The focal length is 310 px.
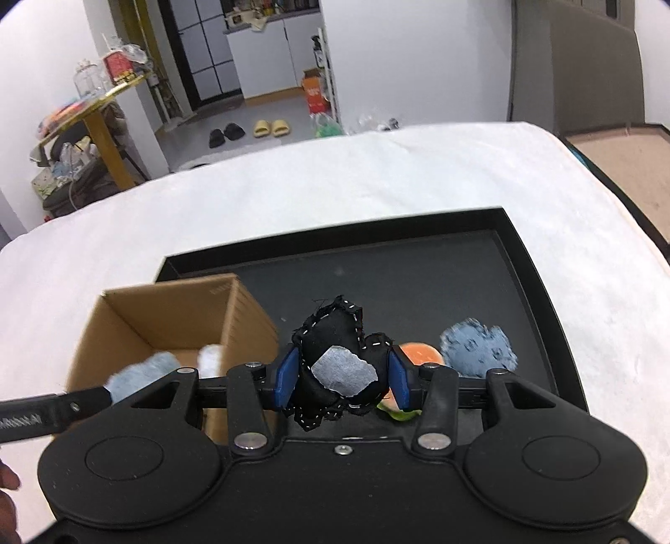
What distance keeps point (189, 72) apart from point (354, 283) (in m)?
3.246

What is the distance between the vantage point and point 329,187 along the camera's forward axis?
0.443 metres

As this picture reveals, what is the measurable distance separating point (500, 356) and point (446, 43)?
1.433 meters

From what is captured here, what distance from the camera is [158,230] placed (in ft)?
1.489

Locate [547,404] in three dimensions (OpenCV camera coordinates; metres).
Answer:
(0.059, 0.037, 0.070)

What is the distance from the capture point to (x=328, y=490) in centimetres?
4.8

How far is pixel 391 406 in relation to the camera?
20.0 cm

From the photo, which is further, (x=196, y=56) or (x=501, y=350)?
(x=196, y=56)

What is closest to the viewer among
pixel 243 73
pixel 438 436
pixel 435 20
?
pixel 438 436

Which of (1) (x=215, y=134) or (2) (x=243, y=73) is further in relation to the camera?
(2) (x=243, y=73)

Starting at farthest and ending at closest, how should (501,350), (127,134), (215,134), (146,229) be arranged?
(215,134), (127,134), (146,229), (501,350)

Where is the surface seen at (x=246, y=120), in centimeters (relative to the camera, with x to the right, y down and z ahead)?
(-68.7, -114.0, 201.0)

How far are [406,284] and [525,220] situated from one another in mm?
186

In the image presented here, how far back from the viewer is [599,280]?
0.255 metres

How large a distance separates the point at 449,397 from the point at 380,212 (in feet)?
1.081

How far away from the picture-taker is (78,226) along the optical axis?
1.837ft

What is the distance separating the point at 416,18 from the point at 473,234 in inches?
49.53

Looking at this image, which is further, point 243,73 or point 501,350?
point 243,73

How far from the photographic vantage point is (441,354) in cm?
24.2

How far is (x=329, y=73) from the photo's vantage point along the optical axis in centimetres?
130.5

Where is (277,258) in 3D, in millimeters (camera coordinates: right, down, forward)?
(-70, -20, 344)

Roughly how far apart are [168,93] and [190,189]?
279.6 cm

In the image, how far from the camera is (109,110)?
1.009 m
